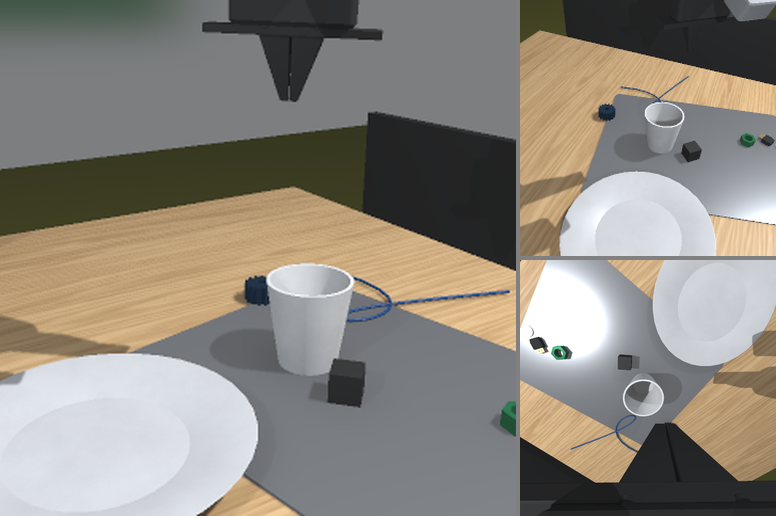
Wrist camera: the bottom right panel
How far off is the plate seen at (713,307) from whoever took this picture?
270 millimetres
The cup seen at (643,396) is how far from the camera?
323 millimetres
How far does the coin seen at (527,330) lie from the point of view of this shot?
275 millimetres
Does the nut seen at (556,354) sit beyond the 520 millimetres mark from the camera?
No
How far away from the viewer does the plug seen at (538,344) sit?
278 millimetres
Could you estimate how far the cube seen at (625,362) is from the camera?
281 millimetres
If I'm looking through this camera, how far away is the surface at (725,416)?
372 millimetres
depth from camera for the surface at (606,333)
284 millimetres
